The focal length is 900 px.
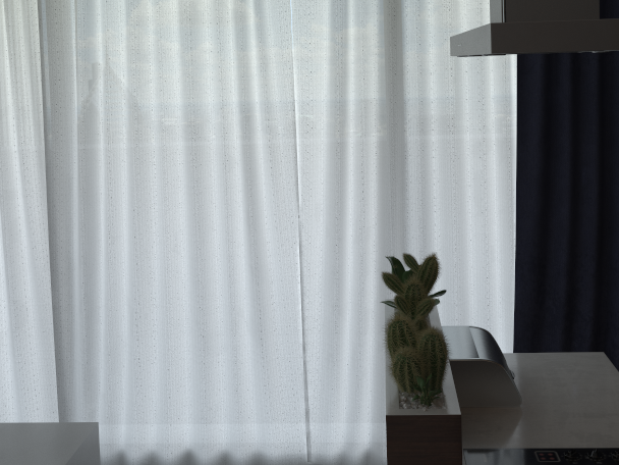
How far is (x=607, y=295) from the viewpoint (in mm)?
3845

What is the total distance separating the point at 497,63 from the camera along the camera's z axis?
3.71 m

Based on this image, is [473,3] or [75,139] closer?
[473,3]

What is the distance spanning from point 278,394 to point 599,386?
160cm

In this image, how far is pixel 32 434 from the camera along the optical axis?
131 inches

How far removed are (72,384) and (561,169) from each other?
2.33 metres

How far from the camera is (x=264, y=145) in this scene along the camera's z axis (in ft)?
12.7

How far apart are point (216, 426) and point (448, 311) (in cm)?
115

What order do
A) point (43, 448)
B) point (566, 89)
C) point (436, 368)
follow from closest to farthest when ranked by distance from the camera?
point (436, 368) < point (43, 448) < point (566, 89)

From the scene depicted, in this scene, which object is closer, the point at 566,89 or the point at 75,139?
the point at 566,89

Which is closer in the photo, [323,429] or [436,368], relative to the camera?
[436,368]

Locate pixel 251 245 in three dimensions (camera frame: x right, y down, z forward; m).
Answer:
(-0.25, 0.05, 3.90)

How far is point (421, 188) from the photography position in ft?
12.5

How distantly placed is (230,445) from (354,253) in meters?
1.02

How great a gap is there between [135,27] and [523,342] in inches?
83.3

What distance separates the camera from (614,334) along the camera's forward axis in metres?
3.82

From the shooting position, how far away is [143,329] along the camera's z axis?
13.2 ft

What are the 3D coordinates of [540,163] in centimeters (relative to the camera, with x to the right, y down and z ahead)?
(95, -28, 370)

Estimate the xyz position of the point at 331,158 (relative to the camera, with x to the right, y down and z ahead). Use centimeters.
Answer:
(9, -31, 383)

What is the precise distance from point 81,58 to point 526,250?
6.71ft

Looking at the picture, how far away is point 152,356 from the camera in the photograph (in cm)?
409

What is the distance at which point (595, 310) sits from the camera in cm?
380

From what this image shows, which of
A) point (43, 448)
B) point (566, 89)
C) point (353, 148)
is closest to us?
point (43, 448)
